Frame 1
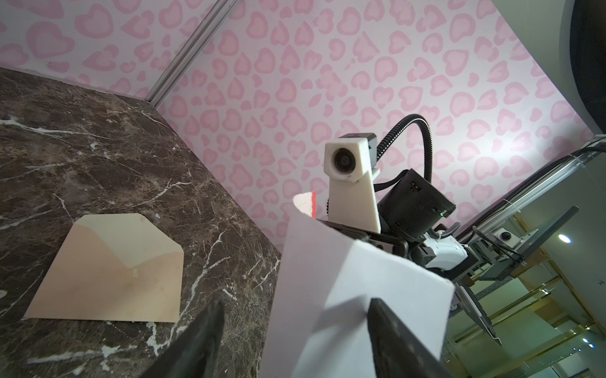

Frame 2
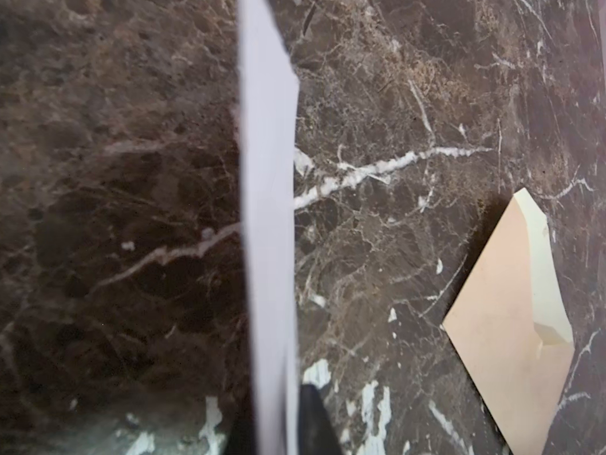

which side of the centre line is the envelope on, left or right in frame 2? right
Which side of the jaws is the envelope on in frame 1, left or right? left
